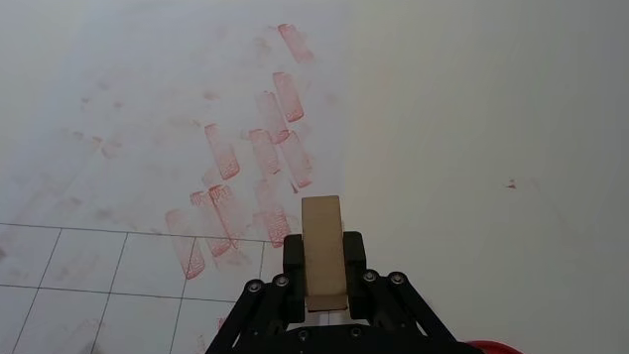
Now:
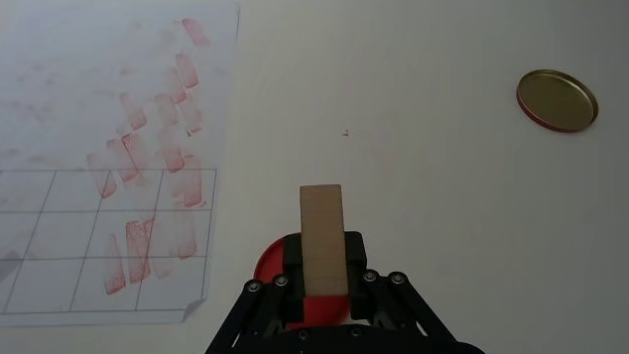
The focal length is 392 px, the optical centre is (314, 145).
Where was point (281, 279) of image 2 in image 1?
on the gripper
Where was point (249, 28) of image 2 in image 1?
[365, 39]
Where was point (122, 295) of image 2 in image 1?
out of view
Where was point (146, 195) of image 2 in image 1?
[244, 278]
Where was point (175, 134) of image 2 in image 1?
[277, 188]
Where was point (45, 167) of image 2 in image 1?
[113, 227]
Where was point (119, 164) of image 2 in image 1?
[207, 228]
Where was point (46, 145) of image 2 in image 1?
[114, 196]
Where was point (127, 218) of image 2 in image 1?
[220, 311]
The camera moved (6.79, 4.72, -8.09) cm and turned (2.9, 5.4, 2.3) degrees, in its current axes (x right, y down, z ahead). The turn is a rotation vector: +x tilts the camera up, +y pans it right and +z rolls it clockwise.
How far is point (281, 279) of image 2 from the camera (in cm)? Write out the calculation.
In image 1: it moves with the camera, so can't triangulate
Estimated depth ≈ 15.0 cm
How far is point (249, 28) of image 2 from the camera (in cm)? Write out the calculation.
In image 1: (365, 39)
Lens distortion: small
Without the rotation = (365, 39) rotated by (-2.9, -5.4, -2.3) degrees = (324, 60)
Disparity in x = 324 - 249 = 75 px
Pixels from centre = 324 - 314 = 10 px
Depth = (focal length · move right - pixels from centre · move ahead) / disparity = (392 · 6.79 - 10 · (-8.09)) / 75 = (2661.68 - (-80.9)) / 75 = 2742.58 / 75 = 36.6 cm
